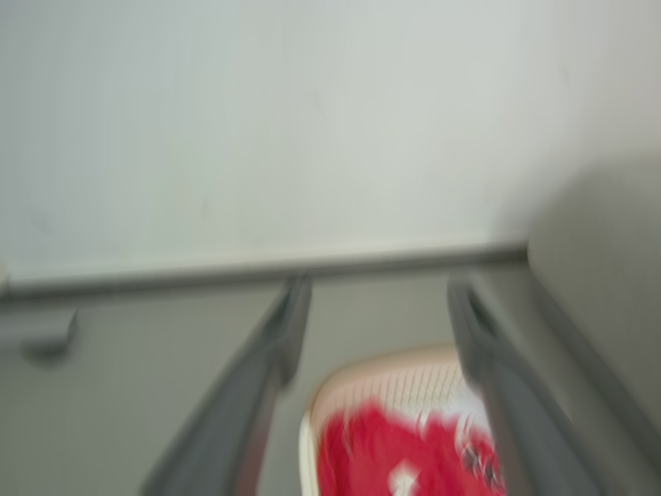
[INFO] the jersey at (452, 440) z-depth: 412 millimeters
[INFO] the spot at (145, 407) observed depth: 538 millimeters
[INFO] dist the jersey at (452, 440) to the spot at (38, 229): 750 millimeters
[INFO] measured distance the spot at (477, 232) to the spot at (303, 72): 500 millimeters
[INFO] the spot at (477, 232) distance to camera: 749 millimeters
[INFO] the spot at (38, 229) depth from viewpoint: 622 millimeters
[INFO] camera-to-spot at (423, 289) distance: 737 millimeters
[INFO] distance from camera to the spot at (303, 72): 514 millimeters
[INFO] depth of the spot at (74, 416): 529 millimeters
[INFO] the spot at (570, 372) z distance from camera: 560 millimeters
